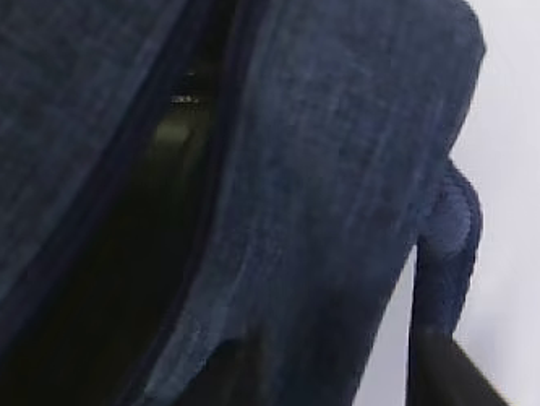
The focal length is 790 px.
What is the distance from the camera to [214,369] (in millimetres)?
105

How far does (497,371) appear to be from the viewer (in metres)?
0.363

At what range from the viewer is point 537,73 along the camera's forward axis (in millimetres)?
379

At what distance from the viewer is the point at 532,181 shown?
0.374 metres
